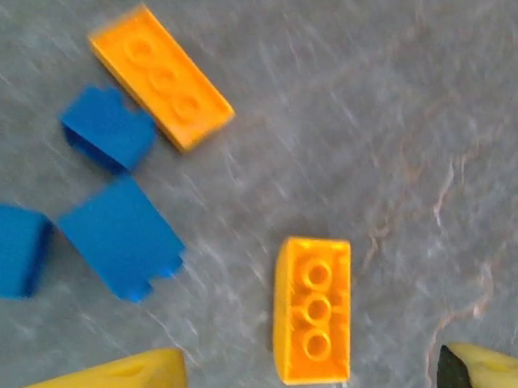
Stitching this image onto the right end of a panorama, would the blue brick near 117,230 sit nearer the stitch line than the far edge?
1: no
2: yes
2: yes

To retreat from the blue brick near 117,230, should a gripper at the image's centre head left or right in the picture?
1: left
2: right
2: right

